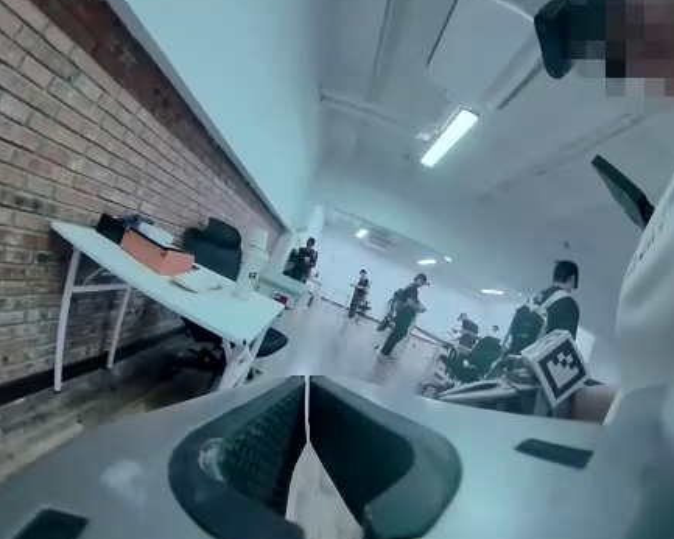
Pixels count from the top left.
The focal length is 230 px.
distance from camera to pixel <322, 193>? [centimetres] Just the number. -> 393.9
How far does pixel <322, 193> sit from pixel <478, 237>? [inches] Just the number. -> 111.3
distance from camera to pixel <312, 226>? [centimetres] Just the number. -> 437.1
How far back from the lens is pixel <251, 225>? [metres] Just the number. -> 2.418
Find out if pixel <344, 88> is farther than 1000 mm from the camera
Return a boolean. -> True
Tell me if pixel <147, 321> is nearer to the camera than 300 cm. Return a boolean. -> True
